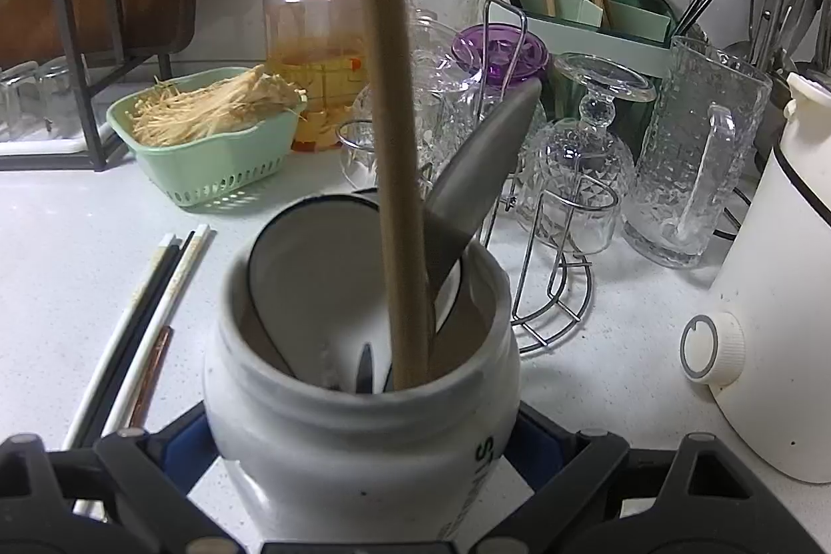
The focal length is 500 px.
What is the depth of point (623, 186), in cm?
25.2
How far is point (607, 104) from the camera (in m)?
0.23
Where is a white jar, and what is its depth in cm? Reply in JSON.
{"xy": [361, 431], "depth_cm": 8.2}
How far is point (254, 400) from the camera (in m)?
0.09
